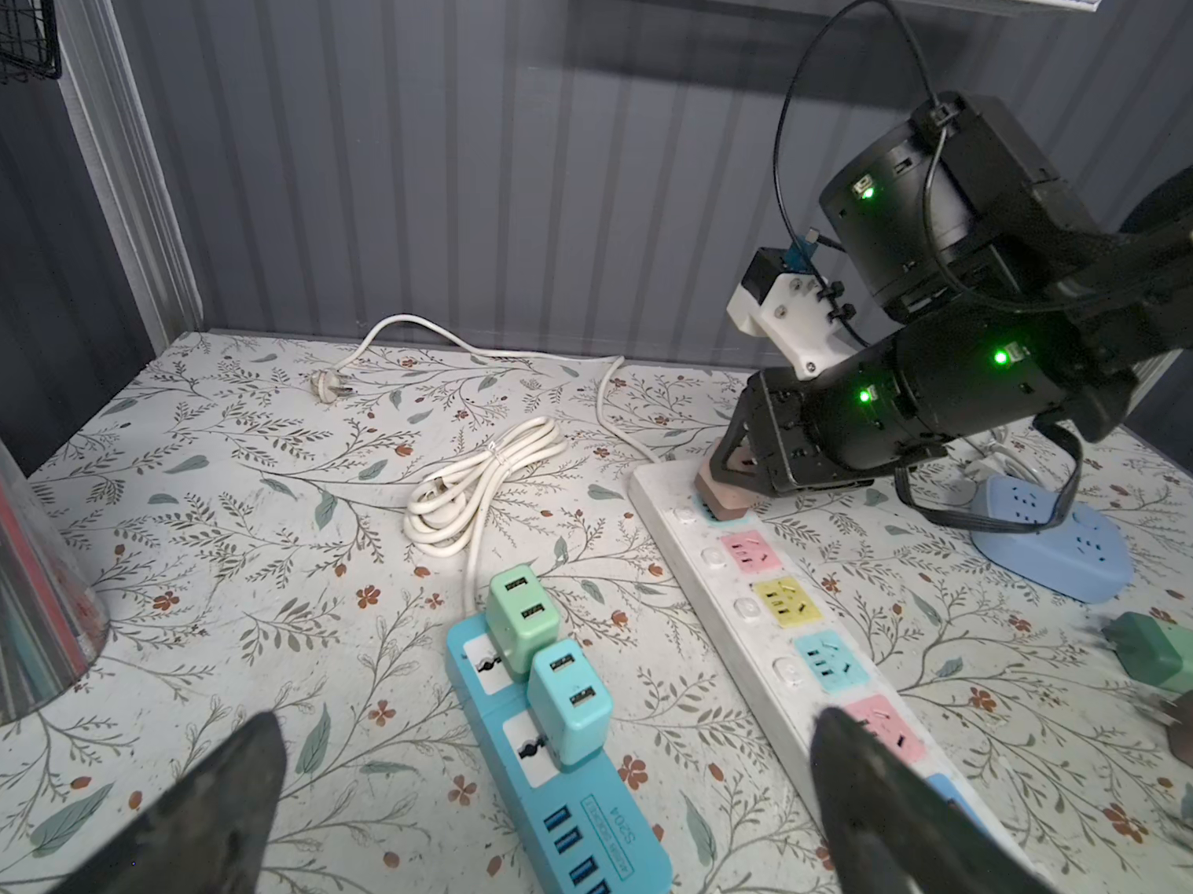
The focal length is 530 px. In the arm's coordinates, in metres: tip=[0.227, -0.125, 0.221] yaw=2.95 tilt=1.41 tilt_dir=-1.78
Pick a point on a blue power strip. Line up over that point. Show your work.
Blue power strip: pixel (595, 852)
Spot straight below the gripper: below the picture
Error right in the picture ≈ 0.041 m
Error up in the picture ≈ 0.045 m
Picture right, in the arm's axes = (cos(yaw), sin(yaw)) = (cos(2.95), sin(2.95)) = (-0.982, 0.190)
Picture up, in the arm's axes = (-sin(yaw), cos(yaw)) = (-0.190, -0.982)
Move = error right * picture right + error up * picture up = 0.041 * (-0.982, 0.190) + 0.045 * (-0.190, -0.982) = (-0.049, -0.036) m
Goal = tip + move = (0.227, -0.125) + (-0.049, -0.036) = (0.178, -0.161) m
Distance to move = sqrt((-0.049)^2 + (-0.036)^2) = 0.061 m
Already lined up (within 0.02 m)? 0.061 >= 0.02, so no
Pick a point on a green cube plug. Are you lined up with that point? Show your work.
Green cube plug: pixel (522, 613)
Spot straight below the gripper: below the picture
Error right in the picture ≈ 0.003 m
Error up in the picture ≈ 0.127 m
Picture right, in the arm's axes = (cos(yaw), sin(yaw)) = (cos(2.95), sin(2.95)) = (-0.982, 0.190)
Picture up, in the arm's axes = (-sin(yaw), cos(yaw)) = (-0.190, -0.982)
Move = error right * picture right + error up * picture up = 0.003 * (-0.982, 0.190) + 0.127 * (-0.190, -0.982) = (-0.027, -0.124) m
Goal = tip + move = (0.227, -0.125) + (-0.027, -0.124) = (0.200, -0.249) m
Distance to move = sqrt((-0.027)^2 + (-0.124)^2) = 0.127 m
Lined up (within 0.02 m)? 0.127 >= 0.02, so no
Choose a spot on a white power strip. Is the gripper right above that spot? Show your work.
White power strip: pixel (799, 665)
Spot straight below the gripper: below the picture
Error right in the picture ≈ 0.173 m
Error up in the picture ≈ 0.135 m
Picture right, in the arm's axes = (cos(yaw), sin(yaw)) = (cos(2.95), sin(2.95)) = (-0.982, 0.190)
Picture up, in the arm's axes = (-sin(yaw), cos(yaw)) = (-0.190, -0.982)
Move = error right * picture right + error up * picture up = 0.173 * (-0.982, 0.190) + 0.135 * (-0.190, -0.982) = (-0.196, -0.100) m
Goal = tip + move = (0.227, -0.125) + (-0.196, -0.100) = (0.031, -0.225) m
Distance to move = sqrt((-0.196)^2 + (-0.100)^2) = 0.220 m
Lined up (within 0.02 m)? 0.220 >= 0.02, so no
